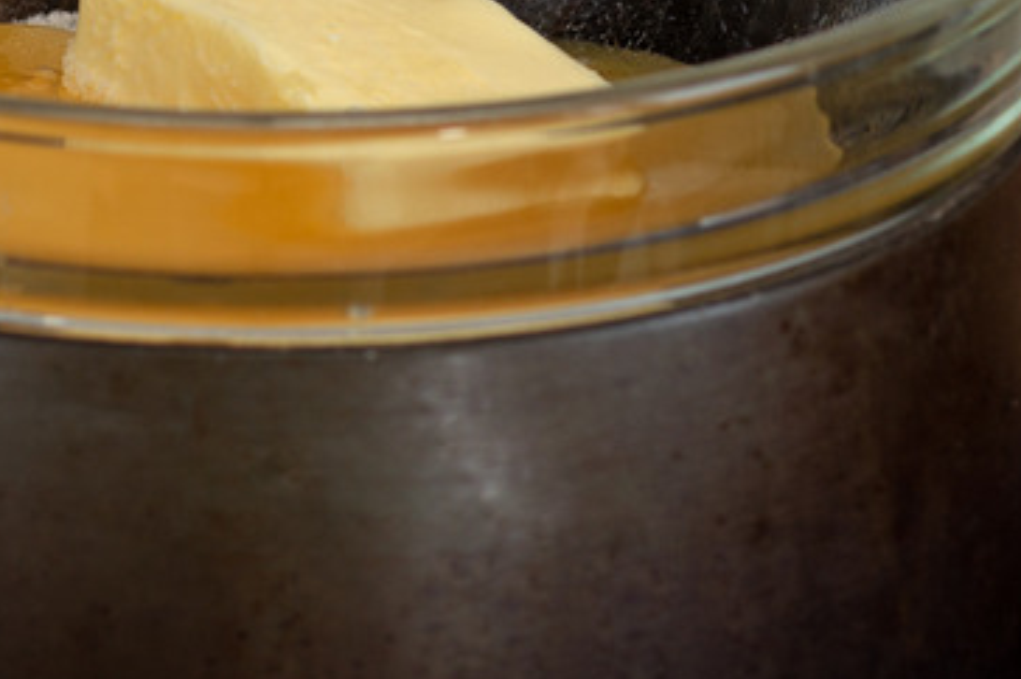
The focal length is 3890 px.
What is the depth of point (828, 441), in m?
0.374
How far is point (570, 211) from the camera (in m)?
0.362
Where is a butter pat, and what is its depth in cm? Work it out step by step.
Pixel: (293, 29)
Endpoints: (79, 12), (601, 79)
Span in the image = sqrt((601 - 79)^2 + (79 - 12)^2) = 526 px
Real span: about 5.8 cm
Distance = focal length * real span / span in the image = 3890 * 5.8 / 526 = 42.9 cm
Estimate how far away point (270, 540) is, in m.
0.359
